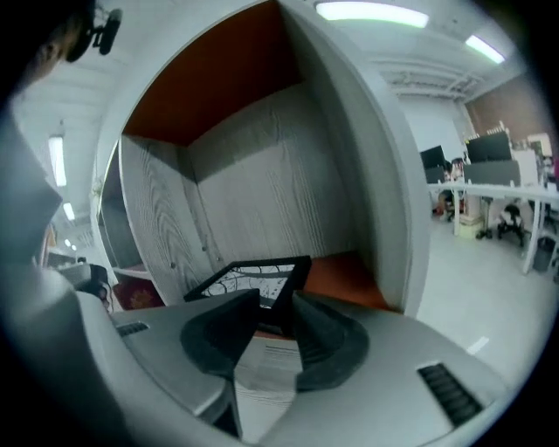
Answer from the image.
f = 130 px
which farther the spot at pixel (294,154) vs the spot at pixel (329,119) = spot at pixel (294,154)
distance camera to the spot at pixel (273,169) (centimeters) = 18.9
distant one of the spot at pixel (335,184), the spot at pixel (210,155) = spot at pixel (210,155)
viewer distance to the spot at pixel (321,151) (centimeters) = 16.6
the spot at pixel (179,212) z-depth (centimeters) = 18.7
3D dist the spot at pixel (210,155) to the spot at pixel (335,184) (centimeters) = 21.8
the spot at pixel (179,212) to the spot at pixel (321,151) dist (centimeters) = 24.1
